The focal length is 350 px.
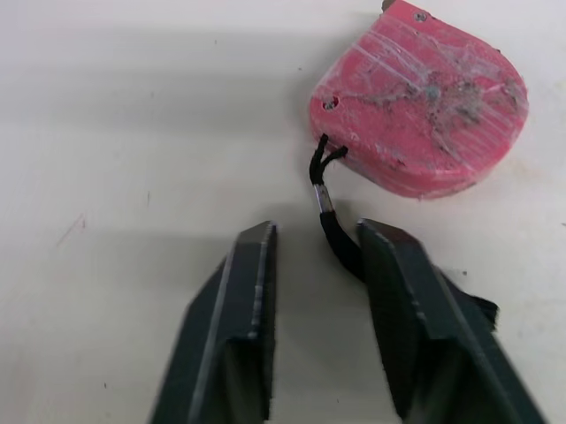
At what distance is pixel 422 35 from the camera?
11.6cm

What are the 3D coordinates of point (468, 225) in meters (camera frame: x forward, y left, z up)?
(0.110, -0.058, -0.004)

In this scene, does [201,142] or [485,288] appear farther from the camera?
[201,142]

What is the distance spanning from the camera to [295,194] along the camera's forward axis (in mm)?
115

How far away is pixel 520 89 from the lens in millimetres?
106

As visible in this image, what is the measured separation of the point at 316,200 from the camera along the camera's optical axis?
11.4 centimetres

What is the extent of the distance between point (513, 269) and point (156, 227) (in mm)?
111

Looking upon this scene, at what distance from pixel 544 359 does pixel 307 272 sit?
0.07m

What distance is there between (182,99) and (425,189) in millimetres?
92

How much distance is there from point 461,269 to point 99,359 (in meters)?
0.11

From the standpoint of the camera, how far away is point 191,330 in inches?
2.43

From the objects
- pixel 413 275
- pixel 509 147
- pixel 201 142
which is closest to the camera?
pixel 413 275

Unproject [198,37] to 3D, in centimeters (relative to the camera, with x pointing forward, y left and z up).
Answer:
(14.4, 3.5, 7.2)

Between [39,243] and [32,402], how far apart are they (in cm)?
4.6

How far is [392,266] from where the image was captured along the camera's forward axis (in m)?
0.07

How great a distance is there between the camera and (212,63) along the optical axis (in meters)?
0.14

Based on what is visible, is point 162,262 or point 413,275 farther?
point 162,262

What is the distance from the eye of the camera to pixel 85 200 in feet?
0.38

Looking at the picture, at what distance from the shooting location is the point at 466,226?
4.33 inches

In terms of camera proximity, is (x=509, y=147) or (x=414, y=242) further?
(x=509, y=147)

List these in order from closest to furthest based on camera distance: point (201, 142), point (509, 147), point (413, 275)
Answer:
point (413, 275) → point (509, 147) → point (201, 142)

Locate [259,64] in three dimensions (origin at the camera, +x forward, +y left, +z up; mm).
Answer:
(137, 10, 58)
